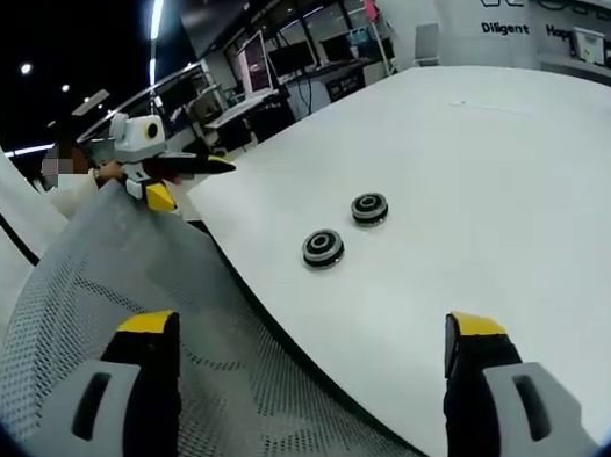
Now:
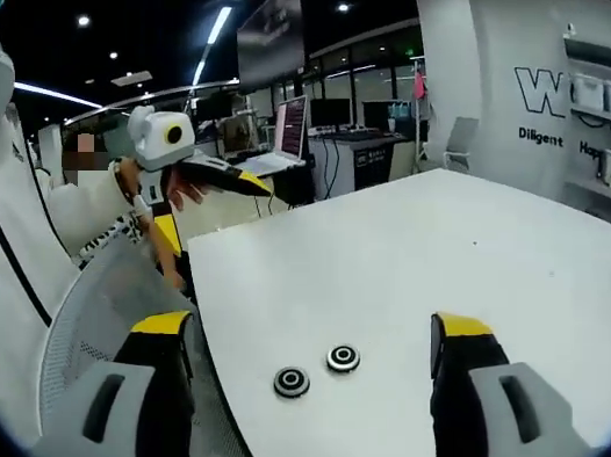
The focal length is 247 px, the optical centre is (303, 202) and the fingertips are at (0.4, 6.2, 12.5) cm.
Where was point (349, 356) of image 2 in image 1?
[374, 202]
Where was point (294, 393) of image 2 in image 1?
[326, 257]
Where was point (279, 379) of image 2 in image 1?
[307, 247]
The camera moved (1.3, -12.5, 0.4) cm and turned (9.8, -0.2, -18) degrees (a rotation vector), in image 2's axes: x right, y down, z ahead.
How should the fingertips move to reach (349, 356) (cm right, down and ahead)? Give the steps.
Same point in image 1: (374, 202)
Lens distortion: too large to triangulate
Depth by eye ≈ 26.5 cm
Right of the camera ≈ 5.7 cm
Down from the camera ≈ 19.6 cm
Offset = (right, down, depth) - fingertips = (5.7, 19.6, 26.5) - (0.4, 6.2, 12.5) = (5.3, 13.4, 14.0) cm
Is that point where the fingertips would close? no
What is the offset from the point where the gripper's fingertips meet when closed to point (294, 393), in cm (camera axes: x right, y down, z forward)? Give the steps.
Same point in image 1: (326, 257)
Lens distortion: too large to triangulate
Depth by eye ≈ 22.5 cm
Right of the camera ≈ -1.1 cm
Down from the camera ≈ 22.5 cm
Offset = (right, down, depth) - fingertips = (-1.1, 22.5, 22.5) - (0.4, 6.2, 12.5) = (-1.5, 16.3, 10.0) cm
Is that point where the fingertips would close? no
